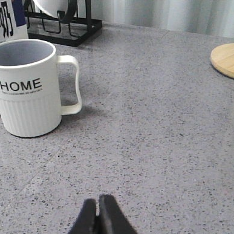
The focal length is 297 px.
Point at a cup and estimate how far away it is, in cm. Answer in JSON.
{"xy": [24, 87], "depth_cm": 31.7}
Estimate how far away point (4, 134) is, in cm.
37.4
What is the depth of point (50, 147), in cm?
35.5
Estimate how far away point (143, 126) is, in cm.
38.9
